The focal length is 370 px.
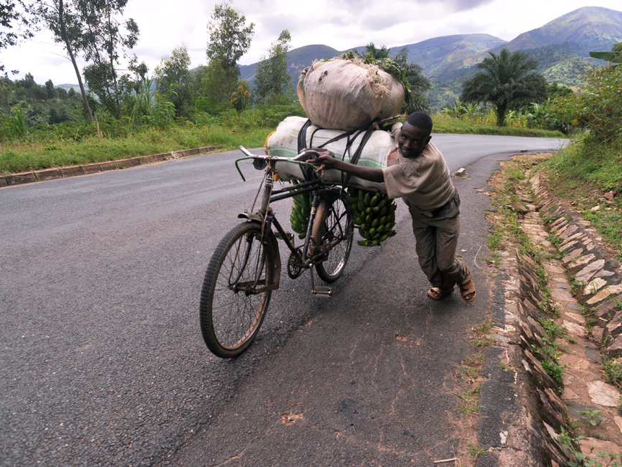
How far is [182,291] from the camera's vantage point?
315 cm

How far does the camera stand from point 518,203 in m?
6.51

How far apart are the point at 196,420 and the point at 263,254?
1.06m

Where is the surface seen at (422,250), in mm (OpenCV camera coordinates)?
(916, 143, 3080)

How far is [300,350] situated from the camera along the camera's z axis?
250 cm

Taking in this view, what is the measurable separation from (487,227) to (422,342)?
2.99 m

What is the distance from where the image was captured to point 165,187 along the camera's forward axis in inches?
274

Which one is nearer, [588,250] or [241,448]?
[241,448]

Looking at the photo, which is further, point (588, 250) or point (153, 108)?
point (153, 108)

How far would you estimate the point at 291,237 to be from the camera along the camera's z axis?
275 centimetres

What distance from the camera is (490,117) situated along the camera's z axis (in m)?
32.7

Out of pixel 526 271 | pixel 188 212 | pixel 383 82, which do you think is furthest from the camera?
pixel 188 212

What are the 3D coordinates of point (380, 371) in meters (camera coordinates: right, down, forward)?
(0.43, 0.85, 2.32)

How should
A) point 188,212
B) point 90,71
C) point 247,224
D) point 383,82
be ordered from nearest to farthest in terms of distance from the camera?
1. point 247,224
2. point 383,82
3. point 188,212
4. point 90,71

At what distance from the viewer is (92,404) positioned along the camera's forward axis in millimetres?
1981

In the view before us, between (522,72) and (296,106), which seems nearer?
(296,106)

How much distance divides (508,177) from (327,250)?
7.11m

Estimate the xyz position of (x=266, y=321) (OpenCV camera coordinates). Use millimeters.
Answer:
(-337, 663, 2838)

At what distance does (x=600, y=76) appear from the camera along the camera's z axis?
22.3 ft

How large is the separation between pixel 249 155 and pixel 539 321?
2.72m

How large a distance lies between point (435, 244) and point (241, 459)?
2104 mm

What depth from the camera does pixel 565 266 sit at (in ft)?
13.9

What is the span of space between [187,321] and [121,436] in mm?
1009
